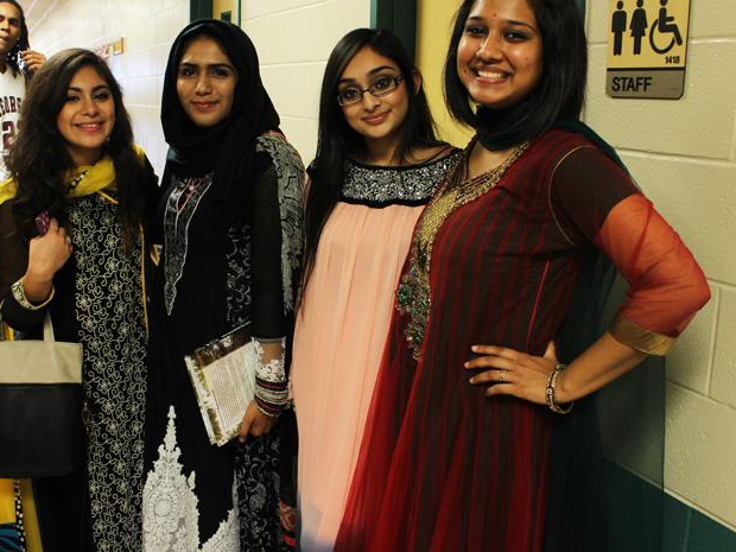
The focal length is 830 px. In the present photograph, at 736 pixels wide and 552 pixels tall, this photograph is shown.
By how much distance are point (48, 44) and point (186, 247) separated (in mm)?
14124

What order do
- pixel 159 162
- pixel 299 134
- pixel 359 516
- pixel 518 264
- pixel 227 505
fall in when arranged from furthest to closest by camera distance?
pixel 159 162
pixel 299 134
pixel 227 505
pixel 359 516
pixel 518 264

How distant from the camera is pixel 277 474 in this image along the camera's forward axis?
6.94 ft

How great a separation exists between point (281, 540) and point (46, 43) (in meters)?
14.5

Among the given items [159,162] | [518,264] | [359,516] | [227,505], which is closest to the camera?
[518,264]

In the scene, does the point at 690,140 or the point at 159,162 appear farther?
the point at 159,162

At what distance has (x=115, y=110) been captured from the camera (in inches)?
78.8

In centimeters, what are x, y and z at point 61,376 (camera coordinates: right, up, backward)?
(-72, -24, -189)

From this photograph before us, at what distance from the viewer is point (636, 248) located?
1.24 metres

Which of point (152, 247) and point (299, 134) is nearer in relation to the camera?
point (152, 247)

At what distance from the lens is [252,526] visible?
211cm

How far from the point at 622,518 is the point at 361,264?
0.69 m

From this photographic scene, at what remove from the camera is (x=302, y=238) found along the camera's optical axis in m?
1.90

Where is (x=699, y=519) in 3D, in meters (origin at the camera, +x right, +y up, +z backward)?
(0.58, -0.43, -1.51)

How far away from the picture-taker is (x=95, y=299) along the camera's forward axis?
6.48ft

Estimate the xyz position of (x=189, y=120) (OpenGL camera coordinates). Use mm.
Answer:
(-438, 381, -1996)

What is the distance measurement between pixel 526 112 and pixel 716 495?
738 mm

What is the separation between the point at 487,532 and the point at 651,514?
0.28 metres

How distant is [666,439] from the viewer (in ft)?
5.18

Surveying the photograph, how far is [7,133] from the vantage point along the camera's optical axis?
3.13 meters

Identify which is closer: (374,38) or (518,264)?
(518,264)

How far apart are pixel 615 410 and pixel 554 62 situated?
59cm

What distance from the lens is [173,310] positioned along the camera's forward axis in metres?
1.99
